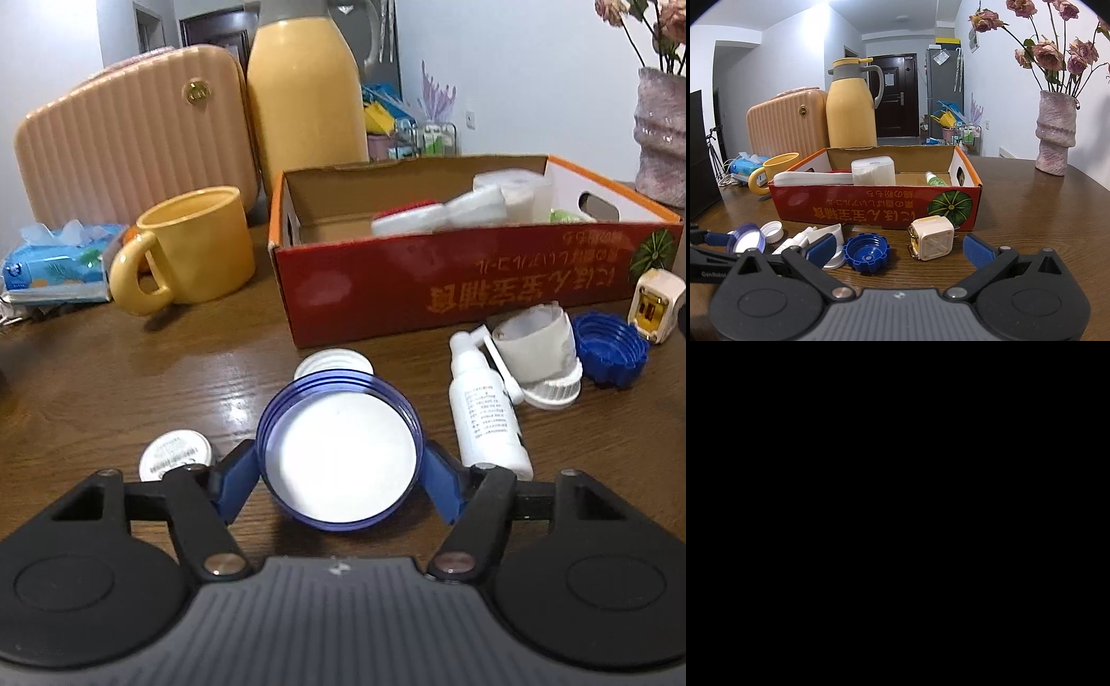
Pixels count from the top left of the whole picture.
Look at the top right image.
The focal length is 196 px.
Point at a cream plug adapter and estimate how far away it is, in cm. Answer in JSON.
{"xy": [931, 237], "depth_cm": 20.4}
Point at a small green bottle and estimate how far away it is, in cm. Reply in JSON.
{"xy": [935, 179], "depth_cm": 35.2}
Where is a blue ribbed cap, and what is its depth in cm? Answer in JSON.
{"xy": [866, 255], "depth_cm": 21.5}
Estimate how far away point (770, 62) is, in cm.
216.3
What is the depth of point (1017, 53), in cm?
39.6
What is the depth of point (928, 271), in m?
0.201
